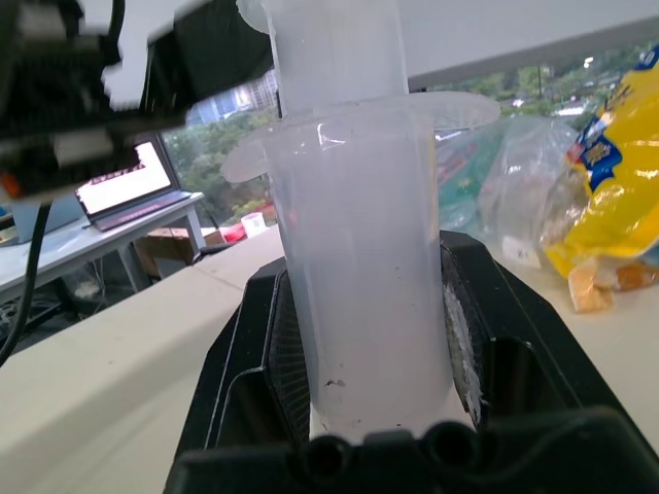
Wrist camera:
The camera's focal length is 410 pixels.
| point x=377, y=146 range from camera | 72 millimetres |
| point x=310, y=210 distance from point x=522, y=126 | 445 millimetres |
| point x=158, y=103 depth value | 149 millimetres |
